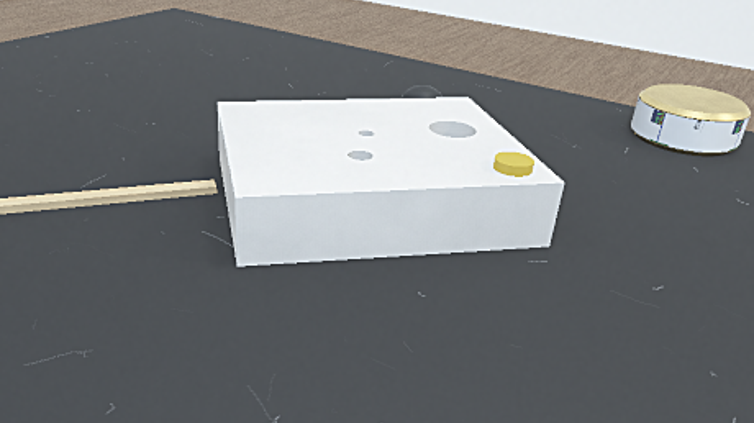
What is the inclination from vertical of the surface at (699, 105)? ~89°.
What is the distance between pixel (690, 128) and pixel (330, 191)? ~33.8 centimeters.
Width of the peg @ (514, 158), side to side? ~2.3 centimeters.
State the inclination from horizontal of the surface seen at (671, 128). ~90°.
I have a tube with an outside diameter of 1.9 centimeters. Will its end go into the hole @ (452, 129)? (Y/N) Y.
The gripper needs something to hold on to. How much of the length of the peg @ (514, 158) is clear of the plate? ~0.6 centimeters.
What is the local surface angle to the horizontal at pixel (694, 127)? ~89°.
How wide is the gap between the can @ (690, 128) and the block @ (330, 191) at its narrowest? ~16.0 centimeters.
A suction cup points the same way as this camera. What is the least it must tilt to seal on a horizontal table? ~64°.
